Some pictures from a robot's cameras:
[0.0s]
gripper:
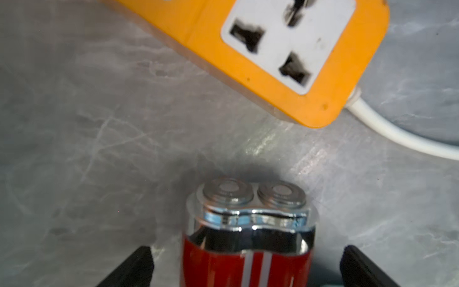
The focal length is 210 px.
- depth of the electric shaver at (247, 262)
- Roughly 7.9 cm from the viewpoint.
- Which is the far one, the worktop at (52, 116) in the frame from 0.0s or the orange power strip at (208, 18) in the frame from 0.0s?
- That's the worktop.
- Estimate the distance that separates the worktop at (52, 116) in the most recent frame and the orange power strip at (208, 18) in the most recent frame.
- The distance is about 8.0 cm.
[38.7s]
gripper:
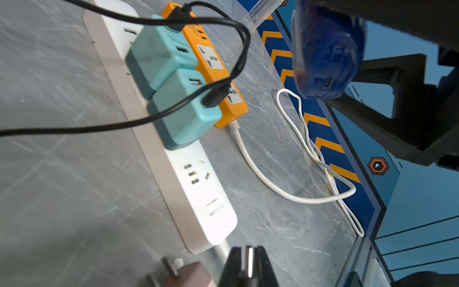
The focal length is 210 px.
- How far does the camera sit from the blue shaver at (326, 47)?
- Its depth is about 9.2 cm.
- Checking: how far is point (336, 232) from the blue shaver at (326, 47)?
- I get 40.7 cm.
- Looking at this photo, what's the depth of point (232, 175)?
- It's about 25.2 cm away.
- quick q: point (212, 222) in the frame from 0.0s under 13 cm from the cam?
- yes
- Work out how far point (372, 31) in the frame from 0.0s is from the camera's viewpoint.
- The depth is 6.6 cm.
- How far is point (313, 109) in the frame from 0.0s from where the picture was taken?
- It's roughly 7.1 cm from the lens.
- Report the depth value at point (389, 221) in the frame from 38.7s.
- Around 50.4 cm.
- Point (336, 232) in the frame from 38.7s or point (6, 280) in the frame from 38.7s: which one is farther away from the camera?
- Point (336, 232) in the frame from 38.7s, I'd say.
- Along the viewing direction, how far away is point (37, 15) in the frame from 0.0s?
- Somewhere near 8.9 cm.
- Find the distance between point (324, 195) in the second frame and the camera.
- I'd estimate 44.1 cm.
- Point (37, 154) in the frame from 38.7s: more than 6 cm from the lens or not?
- yes
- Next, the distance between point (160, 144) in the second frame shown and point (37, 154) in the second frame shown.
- It comes to 6.9 cm.
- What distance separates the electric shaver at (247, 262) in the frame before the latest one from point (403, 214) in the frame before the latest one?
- My estimate is 10.4 cm.
